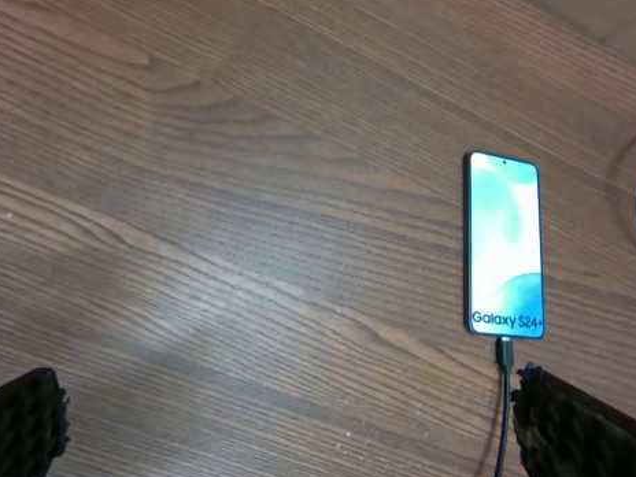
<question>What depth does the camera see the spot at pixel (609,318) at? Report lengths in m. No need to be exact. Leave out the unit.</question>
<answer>0.44</answer>
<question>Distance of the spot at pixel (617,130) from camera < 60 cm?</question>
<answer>Yes.</answer>
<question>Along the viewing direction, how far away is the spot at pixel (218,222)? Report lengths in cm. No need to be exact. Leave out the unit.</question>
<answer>31</answer>
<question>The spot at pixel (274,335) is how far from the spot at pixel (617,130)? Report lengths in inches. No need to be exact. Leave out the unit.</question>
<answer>17</answer>
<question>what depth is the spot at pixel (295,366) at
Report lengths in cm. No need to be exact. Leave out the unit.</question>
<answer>32</answer>
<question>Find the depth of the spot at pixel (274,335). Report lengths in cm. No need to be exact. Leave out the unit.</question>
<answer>32</answer>
